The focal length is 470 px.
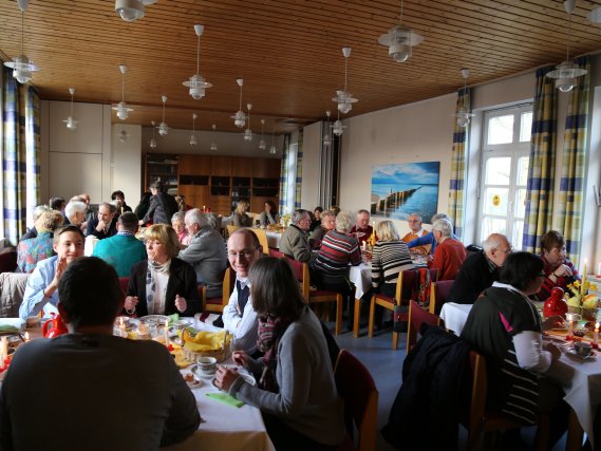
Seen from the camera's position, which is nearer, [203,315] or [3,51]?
[203,315]

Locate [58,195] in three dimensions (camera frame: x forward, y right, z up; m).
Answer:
(9.90, -5.19, 0.63)

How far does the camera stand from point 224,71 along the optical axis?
674 centimetres

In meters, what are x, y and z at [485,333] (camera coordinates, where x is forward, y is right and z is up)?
(2.65, 1.05, -0.61)

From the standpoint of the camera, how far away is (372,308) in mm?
5190

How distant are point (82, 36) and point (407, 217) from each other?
607 centimetres

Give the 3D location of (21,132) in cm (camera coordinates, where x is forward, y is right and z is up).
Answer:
(762, -461, 153)

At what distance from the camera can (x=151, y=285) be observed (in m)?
3.13

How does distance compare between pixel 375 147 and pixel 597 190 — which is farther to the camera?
pixel 375 147

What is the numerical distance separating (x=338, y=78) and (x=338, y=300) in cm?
353

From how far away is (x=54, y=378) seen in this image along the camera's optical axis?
1.24 m

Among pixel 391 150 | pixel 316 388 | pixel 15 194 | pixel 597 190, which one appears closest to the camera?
pixel 316 388

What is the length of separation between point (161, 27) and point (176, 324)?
11.6 feet

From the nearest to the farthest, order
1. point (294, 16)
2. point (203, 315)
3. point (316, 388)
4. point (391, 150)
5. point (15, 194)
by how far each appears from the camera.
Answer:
1. point (316, 388)
2. point (203, 315)
3. point (294, 16)
4. point (15, 194)
5. point (391, 150)

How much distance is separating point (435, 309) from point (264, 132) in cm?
1149

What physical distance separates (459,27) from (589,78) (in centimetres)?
184

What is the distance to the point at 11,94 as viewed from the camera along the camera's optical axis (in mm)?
6903

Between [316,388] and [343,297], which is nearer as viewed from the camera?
[316,388]

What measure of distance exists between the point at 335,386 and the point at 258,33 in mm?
4145

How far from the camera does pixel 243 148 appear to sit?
15610mm

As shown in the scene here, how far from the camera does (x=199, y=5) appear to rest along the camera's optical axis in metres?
4.29

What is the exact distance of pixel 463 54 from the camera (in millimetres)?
5607

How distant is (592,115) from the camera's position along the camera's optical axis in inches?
213
